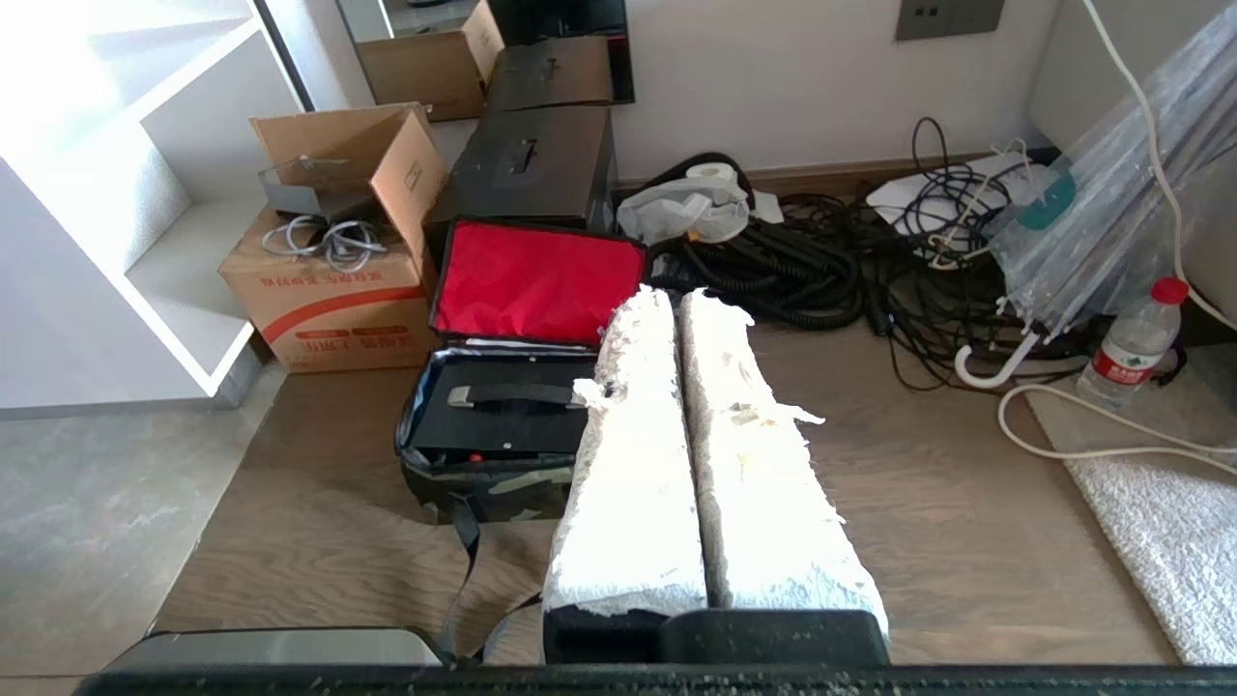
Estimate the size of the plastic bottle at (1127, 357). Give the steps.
Physical size ~ 19.7 cm
Edges: (1099, 404), (1176, 278)
Size in the image = sqrt((1176 - 1099)**2 + (404 - 278)**2) = 148 px
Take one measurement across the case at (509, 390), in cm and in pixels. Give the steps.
Physical size ~ 41.5 cm
Edges: (477, 517), (552, 228)
Size in the image = sqrt((552 - 477)**2 + (517 - 228)**2) = 299 px
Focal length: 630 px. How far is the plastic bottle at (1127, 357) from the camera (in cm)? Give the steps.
Distance from the camera = focal length * physical size / size in the image = 630 * 19.7 / 148 = 83.9 cm
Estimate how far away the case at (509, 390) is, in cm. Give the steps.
Distance from the camera = focal length * physical size / size in the image = 630 * 41.5 / 299 = 87.4 cm
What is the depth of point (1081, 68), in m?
1.025
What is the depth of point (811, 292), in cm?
106.3
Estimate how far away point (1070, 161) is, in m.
0.776
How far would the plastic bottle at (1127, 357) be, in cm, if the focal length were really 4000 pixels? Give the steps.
Distance from the camera = focal length * physical size / size in the image = 4000 * 19.7 / 148 = 532.4 cm
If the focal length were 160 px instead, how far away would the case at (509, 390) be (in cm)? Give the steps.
Distance from the camera = focal length * physical size / size in the image = 160 * 41.5 / 299 = 22.2 cm
